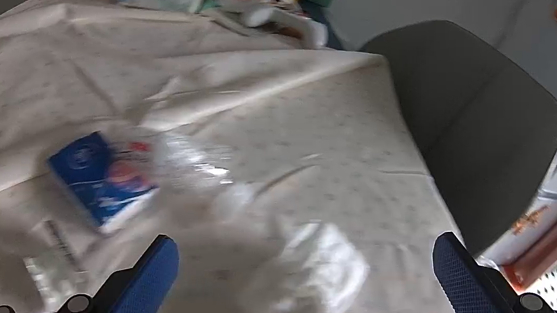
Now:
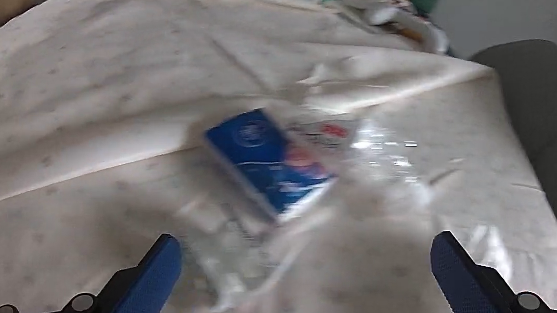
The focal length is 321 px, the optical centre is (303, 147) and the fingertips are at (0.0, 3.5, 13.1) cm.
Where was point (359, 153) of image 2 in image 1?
[173, 164]
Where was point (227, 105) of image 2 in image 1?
[75, 130]
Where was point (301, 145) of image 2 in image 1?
[125, 162]
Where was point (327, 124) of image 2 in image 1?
[134, 141]
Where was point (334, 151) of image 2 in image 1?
[148, 165]
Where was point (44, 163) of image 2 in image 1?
out of view
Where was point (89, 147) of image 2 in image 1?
out of view
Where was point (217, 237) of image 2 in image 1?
[55, 250]
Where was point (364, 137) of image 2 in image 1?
[174, 148]
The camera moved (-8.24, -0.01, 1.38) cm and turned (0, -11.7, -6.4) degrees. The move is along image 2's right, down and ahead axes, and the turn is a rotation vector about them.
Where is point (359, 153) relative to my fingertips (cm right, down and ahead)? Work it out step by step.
Match in image 1: (173, 164)
Lens distortion: too large to triangulate
Depth ≈ 18.6 cm
Right of the camera = (x - centre x) × depth / focal length = (359 - 303) × 18.6 / 321 = 3.2 cm
Down from the camera = (y - centre y) × depth / focal length = (153 - 147) × 18.6 / 321 = 0.3 cm
Offset = (right, down, depth) - fingertips = (3.2, 0.3, 18.6) - (0.0, 3.5, 13.1) = (3.2, -3.2, 5.5) cm
Would closing now pinch that exact spot? no
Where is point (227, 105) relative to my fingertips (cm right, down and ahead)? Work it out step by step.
Match in image 1: (75, 130)
Lens distortion: too large to triangulate
Depth ≈ 23.1 cm
Right of the camera ≈ -5.7 cm
Down from the camera ≈ -3.1 cm
Offset = (right, down, depth) - fingertips = (-5.7, -3.1, 23.1) - (0.0, 3.5, 13.1) = (-5.7, -6.6, 10.0) cm
Would closing now pinch that exact spot? no
